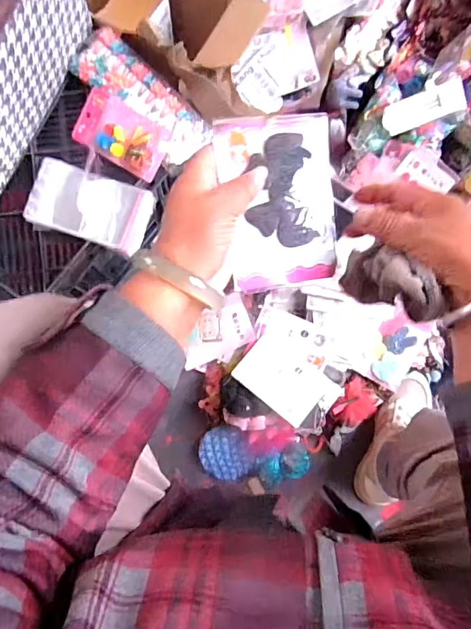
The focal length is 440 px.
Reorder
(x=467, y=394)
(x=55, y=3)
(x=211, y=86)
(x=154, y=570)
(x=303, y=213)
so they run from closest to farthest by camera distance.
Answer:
(x=154, y=570), (x=467, y=394), (x=303, y=213), (x=55, y=3), (x=211, y=86)

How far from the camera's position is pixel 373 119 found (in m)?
0.810

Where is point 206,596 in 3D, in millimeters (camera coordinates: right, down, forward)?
(-15, 145, 219)

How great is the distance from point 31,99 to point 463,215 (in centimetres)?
56.9

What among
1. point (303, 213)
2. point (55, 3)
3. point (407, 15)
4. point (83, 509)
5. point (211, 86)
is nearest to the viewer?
point (83, 509)

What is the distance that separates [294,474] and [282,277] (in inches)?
19.90

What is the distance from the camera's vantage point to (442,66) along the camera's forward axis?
77.8 centimetres

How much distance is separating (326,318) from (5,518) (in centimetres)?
57.2

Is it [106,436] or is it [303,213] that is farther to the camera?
[303,213]

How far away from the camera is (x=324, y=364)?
0.731 meters

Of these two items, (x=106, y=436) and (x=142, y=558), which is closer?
(x=142, y=558)

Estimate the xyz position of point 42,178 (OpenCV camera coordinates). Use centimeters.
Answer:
(-28.5, -20.0, 65.9)

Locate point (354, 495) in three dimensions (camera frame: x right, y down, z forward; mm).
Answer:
(215, 327, 772)

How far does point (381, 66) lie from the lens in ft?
2.715

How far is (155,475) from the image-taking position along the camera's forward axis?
1.325ft

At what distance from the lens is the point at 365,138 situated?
0.820m

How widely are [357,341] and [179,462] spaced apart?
0.392m

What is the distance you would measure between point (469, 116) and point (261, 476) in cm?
72.8

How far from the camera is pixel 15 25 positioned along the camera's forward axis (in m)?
0.507

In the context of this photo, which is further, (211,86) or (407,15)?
(407,15)

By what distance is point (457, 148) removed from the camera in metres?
0.821

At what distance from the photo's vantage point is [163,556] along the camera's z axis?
0.245m

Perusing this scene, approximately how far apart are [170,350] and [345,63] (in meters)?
0.772
